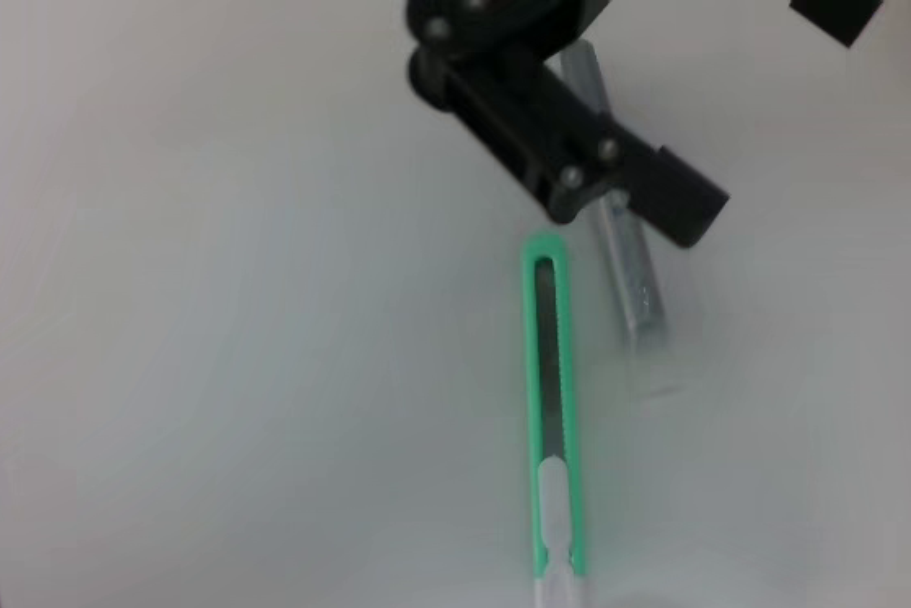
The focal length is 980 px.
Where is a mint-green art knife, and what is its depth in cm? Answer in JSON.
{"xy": [561, 566], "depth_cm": 28.9}
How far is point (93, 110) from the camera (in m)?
0.38
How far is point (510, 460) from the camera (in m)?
0.31
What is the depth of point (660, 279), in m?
0.33
